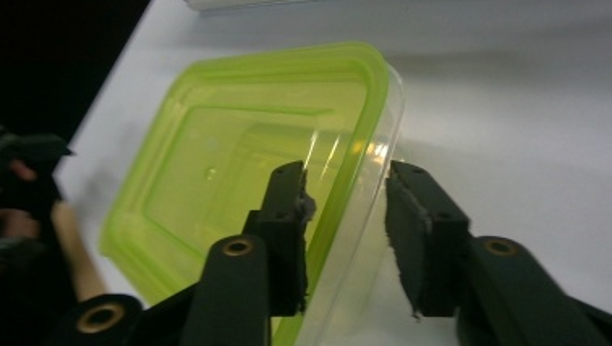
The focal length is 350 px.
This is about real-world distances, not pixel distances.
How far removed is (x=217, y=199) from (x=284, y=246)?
148 mm

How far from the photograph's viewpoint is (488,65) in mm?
135

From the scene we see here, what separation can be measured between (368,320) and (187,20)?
0.36 meters

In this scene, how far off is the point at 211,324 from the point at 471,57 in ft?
0.46

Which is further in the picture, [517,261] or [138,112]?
[138,112]

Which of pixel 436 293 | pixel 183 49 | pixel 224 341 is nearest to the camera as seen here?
pixel 224 341

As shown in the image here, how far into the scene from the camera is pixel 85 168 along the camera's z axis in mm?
408

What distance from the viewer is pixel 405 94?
0.507 feet

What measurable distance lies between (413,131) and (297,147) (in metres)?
0.06

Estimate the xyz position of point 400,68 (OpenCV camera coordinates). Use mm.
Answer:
(44, -49, 163)

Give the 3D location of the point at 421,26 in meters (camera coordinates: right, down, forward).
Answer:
(0.055, -0.069, 0.163)

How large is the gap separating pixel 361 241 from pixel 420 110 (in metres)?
0.06

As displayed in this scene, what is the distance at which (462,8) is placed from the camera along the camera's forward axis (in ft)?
0.50

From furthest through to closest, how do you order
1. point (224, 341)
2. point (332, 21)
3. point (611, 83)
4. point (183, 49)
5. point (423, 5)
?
point (183, 49) → point (332, 21) → point (423, 5) → point (611, 83) → point (224, 341)

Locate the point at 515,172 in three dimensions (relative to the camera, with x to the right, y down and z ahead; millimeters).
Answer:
(70, 0, 115)

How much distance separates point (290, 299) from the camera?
0.08 m

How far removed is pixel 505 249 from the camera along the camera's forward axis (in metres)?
0.07

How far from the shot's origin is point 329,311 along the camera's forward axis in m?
0.14

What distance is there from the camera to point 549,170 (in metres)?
0.11

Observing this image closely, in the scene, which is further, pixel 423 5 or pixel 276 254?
pixel 423 5

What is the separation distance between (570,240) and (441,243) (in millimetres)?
58

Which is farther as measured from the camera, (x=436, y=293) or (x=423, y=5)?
(x=423, y=5)

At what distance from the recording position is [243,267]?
0.07 meters
